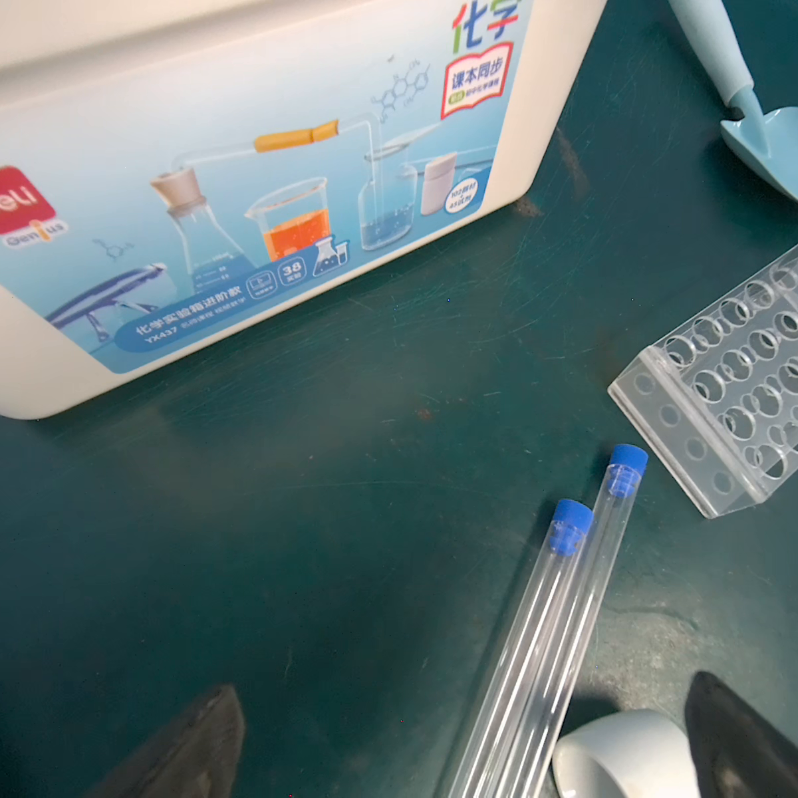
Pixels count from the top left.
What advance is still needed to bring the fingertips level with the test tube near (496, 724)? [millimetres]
around 44 millimetres

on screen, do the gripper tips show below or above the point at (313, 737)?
above

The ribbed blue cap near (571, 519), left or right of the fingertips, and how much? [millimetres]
49 millimetres to the right

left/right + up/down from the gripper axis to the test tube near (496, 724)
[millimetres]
16 millimetres to the right; 78 millimetres down

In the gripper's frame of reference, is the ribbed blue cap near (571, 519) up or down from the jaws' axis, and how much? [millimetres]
24 millimetres down

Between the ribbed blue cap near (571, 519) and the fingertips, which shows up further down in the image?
the fingertips

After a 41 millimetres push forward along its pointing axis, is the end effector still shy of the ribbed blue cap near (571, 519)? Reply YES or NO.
YES

